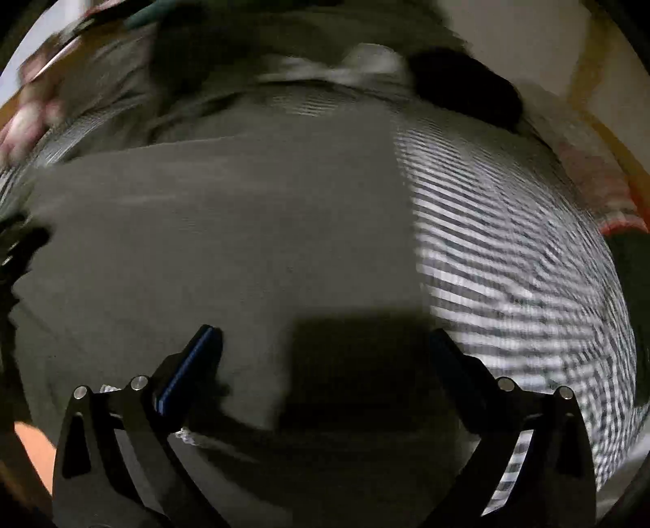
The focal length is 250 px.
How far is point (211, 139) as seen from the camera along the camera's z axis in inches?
8.57

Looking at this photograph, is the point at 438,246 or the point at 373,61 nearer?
the point at 438,246

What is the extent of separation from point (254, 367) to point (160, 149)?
9.91 inches

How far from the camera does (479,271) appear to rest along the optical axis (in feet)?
0.565

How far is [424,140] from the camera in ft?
0.945

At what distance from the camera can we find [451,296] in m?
0.159

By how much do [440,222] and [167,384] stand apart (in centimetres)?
21.6

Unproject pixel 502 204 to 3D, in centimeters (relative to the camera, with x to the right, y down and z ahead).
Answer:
(20.9, -7.0, 23.1)

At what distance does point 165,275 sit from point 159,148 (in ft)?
0.565

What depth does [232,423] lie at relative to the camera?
10.2cm

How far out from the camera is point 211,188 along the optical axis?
7.32 inches

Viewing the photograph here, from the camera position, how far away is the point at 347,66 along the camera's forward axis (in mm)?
319

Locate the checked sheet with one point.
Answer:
(528, 284)

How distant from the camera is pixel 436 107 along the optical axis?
0.406 meters

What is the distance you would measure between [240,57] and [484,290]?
1.351 ft

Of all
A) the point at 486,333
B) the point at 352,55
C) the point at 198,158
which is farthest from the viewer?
the point at 352,55

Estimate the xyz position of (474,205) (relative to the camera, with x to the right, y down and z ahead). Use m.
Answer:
(0.156, -0.061, 0.219)

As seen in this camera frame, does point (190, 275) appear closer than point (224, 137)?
Yes
